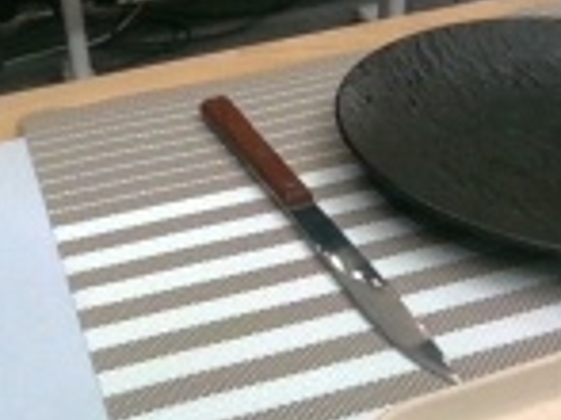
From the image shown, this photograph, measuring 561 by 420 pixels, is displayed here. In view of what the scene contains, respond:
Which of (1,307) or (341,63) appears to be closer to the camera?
(1,307)

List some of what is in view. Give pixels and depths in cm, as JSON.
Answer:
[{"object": "knife", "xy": [326, 231], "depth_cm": 33.8}]

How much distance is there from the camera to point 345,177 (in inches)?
14.73

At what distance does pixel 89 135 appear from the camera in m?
0.411

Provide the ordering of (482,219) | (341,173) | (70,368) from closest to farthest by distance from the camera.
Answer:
(70,368) → (482,219) → (341,173)

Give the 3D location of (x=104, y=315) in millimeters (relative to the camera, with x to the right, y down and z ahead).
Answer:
(-65, 39, 301)

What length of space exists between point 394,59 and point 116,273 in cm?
19.0

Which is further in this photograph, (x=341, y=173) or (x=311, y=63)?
(x=311, y=63)

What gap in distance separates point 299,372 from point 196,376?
0.112ft

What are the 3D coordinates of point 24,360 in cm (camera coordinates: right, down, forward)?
(-9.0, 5.3, 28.2)

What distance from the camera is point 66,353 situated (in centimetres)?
28.5

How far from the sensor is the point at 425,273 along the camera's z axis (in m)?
0.321

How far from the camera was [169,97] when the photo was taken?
0.464m

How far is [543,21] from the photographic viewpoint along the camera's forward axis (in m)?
0.458

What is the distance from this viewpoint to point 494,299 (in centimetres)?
30.9

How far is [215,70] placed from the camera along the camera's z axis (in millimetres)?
518

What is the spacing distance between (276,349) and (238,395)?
24 mm

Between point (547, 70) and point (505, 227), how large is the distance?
14.7 cm
